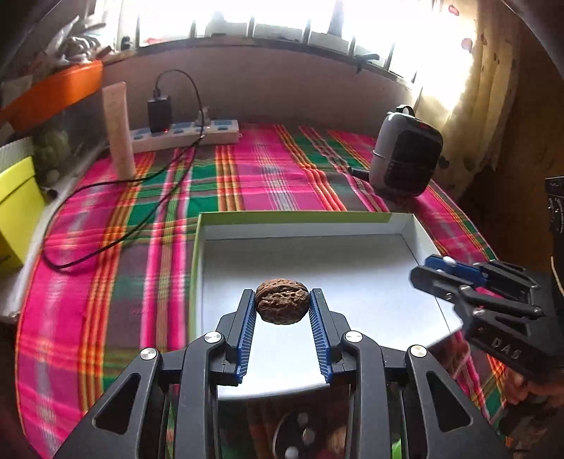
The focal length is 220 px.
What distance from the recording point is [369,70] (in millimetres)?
446

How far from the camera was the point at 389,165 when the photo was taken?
27.9cm

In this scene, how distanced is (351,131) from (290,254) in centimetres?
53.5

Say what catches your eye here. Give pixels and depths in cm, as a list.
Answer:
- power strip [187, 136]: 32.5 cm
- brown walnut [282, 301]: 10.8 cm
- shallow white tray [303, 230]: 21.6 cm
- black charger [159, 114]: 30.0 cm

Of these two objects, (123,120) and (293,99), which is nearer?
(123,120)

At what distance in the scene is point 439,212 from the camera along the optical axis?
1.069ft

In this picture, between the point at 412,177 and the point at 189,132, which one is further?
the point at 189,132

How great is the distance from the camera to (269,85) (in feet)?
1.424

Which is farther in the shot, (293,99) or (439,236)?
(293,99)

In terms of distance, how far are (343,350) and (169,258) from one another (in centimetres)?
17.2

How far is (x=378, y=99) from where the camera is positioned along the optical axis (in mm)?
513

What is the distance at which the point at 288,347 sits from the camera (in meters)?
0.147

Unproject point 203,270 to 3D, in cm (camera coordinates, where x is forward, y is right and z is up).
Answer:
(18.0, -6.8, -2.7)

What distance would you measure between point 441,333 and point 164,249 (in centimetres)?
29.3

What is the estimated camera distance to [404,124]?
23.7 centimetres

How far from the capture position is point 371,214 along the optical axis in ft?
0.708

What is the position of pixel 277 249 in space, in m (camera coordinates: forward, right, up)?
(0.207, -0.004, -0.009)

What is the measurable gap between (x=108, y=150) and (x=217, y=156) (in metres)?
0.269
